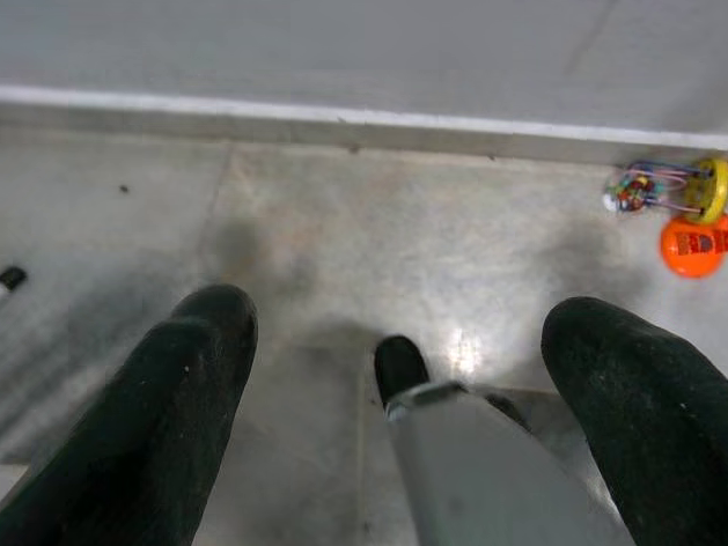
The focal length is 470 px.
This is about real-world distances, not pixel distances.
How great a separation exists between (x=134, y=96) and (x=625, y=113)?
1.977ft

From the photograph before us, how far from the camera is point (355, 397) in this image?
2.142 ft

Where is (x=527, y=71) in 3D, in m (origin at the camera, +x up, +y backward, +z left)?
(0.203, -0.469, -0.164)

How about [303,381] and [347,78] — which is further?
[303,381]

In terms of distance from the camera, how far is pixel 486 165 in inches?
26.58

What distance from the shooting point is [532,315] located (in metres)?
0.655

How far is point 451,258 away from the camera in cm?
66.7

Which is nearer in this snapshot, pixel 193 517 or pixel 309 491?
pixel 193 517

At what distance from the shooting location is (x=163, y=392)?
6.3 cm

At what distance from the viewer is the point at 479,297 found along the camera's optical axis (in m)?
0.661

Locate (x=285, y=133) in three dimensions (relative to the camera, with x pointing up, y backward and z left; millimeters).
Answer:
(195, -659, 110)

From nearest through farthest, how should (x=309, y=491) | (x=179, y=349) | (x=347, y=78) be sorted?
1. (x=179, y=349)
2. (x=347, y=78)
3. (x=309, y=491)

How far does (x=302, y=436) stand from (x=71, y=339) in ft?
1.195

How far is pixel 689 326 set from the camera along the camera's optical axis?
64.4cm

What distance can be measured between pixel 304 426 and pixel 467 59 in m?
0.498

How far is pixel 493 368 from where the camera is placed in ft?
2.135

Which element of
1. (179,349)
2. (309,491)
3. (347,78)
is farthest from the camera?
(309,491)

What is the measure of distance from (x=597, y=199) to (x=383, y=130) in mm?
321

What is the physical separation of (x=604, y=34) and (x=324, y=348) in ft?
1.591

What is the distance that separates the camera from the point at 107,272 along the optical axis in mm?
688

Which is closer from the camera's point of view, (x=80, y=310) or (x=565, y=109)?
(x=565, y=109)

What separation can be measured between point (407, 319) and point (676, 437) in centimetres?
60.0

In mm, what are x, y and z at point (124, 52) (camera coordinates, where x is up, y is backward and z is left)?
(237, -504, 257)
